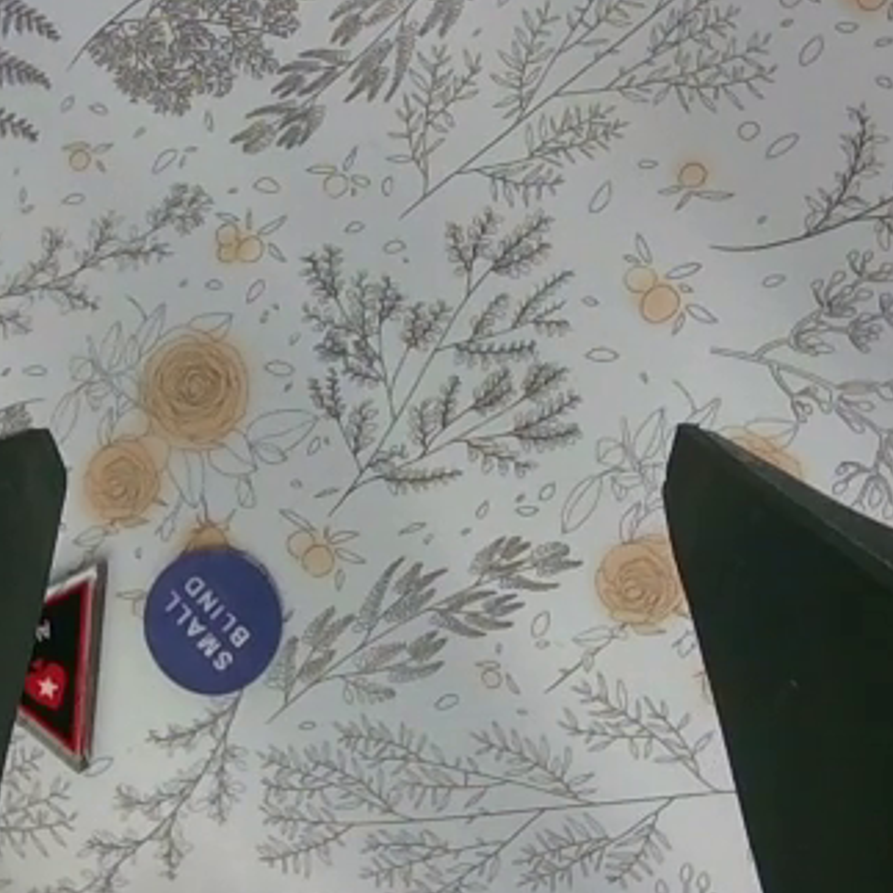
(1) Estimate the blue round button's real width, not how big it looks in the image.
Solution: Around 0.047m.
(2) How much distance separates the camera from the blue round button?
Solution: Around 0.362m.
